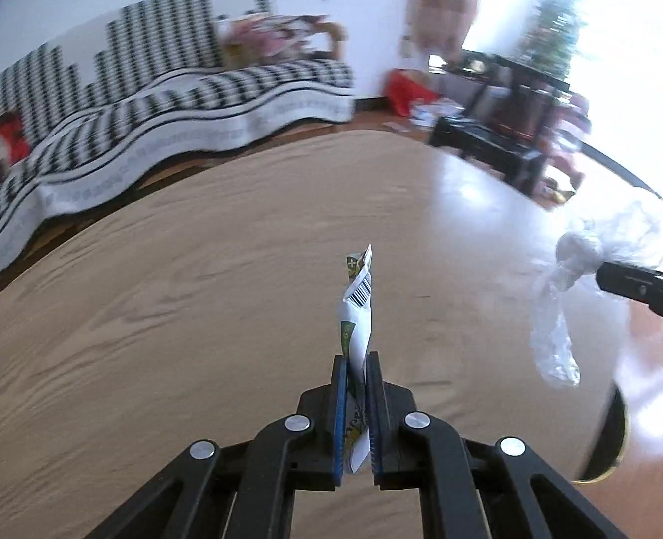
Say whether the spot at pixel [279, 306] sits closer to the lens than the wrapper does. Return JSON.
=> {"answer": false}
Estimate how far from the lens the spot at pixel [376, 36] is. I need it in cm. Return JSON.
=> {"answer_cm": 163.3}
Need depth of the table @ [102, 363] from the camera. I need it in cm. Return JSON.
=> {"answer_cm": 19.4}
